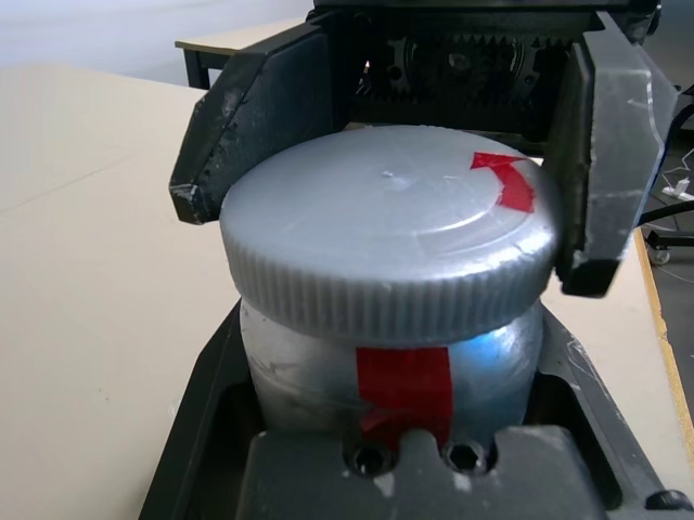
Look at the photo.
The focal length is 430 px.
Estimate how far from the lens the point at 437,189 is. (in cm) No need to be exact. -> It's about 8 cm away.
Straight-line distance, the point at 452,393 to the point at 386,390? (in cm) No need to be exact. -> It comes to 1 cm.
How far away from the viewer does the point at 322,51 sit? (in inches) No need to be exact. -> The camera is 5 in from the point at 322,51.
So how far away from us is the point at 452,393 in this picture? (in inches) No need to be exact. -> It's roughly 3 in from the lens.
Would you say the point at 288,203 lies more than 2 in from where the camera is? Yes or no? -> yes
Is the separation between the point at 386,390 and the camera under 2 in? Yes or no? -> no
